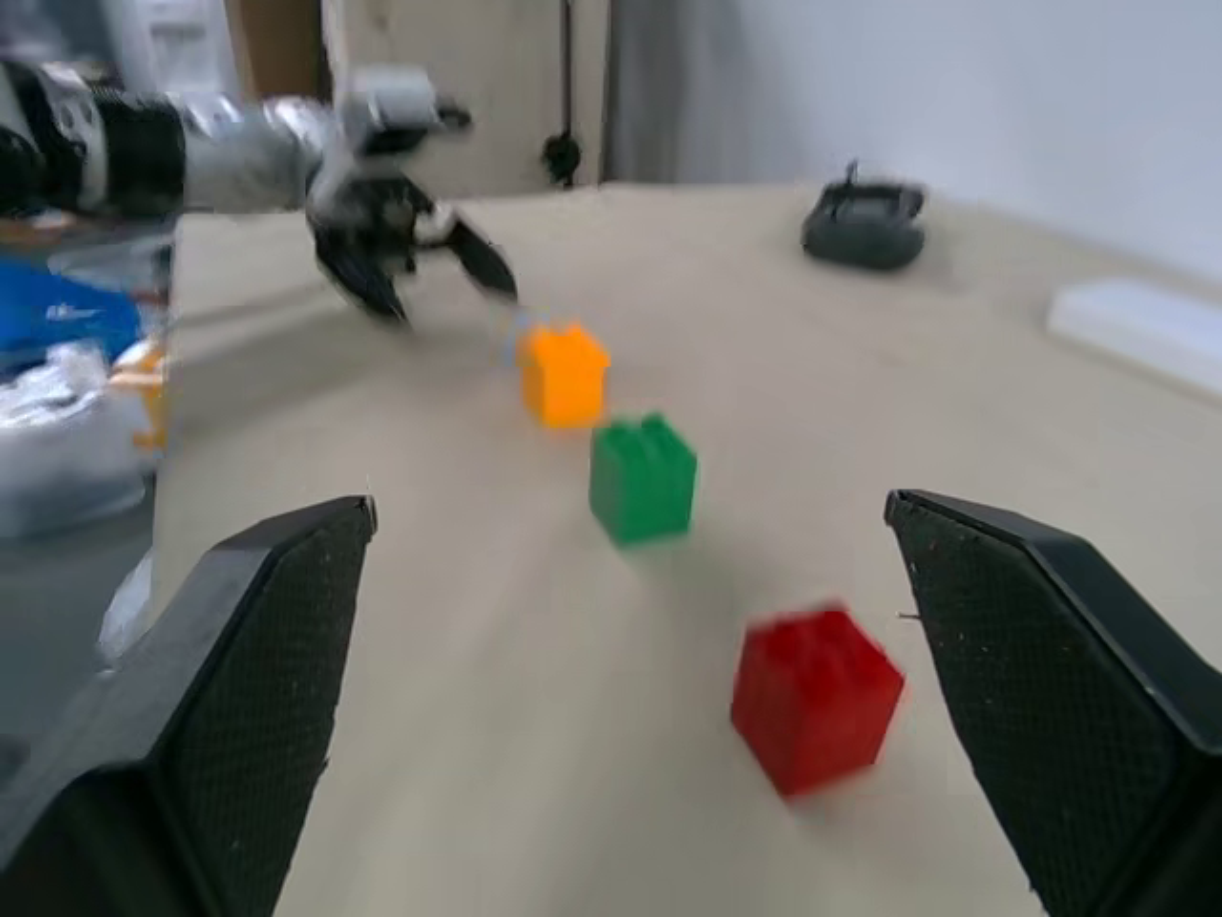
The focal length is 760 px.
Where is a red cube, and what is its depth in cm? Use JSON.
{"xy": [820, 698], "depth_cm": 19.0}
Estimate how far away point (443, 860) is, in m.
0.188
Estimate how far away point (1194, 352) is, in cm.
44.7
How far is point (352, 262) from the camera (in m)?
0.412
